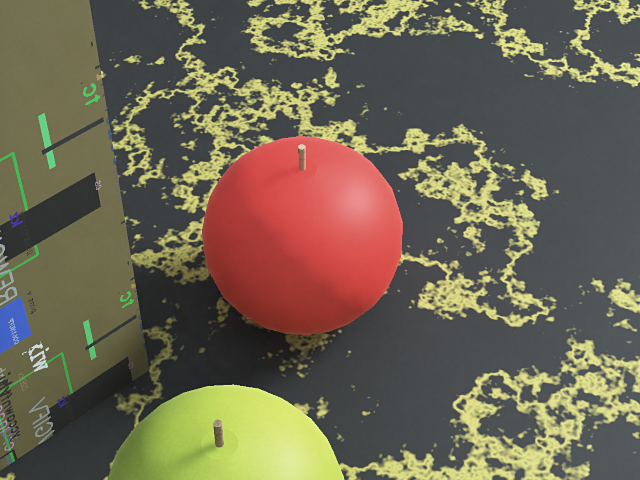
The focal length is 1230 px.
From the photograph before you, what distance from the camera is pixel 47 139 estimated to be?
1.136 ft

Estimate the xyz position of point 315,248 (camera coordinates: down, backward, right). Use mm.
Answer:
(3, -414, -2)

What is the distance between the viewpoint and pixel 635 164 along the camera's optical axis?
52.4 cm

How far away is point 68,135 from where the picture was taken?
13.83 inches

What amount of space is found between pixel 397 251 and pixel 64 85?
0.147m

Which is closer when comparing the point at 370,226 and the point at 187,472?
the point at 187,472

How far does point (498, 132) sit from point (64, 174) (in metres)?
0.237

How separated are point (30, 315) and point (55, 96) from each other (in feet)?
0.261

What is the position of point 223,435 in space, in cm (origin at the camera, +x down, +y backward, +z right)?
(5.6, -34.9, -2.7)

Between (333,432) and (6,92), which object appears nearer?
(6,92)

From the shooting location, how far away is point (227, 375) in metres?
0.447

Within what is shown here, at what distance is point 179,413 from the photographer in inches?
14.13

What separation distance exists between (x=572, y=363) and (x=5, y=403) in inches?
7.97

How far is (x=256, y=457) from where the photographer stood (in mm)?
346

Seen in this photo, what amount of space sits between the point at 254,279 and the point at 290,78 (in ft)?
0.549

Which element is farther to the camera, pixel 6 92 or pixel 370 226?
pixel 370 226

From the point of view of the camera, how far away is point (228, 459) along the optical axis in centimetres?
34.4

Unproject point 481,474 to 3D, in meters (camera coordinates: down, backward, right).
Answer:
(0.080, -0.419, 0.055)

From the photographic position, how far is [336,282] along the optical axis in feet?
1.374

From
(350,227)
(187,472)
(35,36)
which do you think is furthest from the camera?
(350,227)

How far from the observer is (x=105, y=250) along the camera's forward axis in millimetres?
392

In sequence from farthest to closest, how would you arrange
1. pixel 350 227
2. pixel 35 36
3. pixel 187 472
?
pixel 350 227 → pixel 187 472 → pixel 35 36

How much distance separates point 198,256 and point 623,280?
167mm
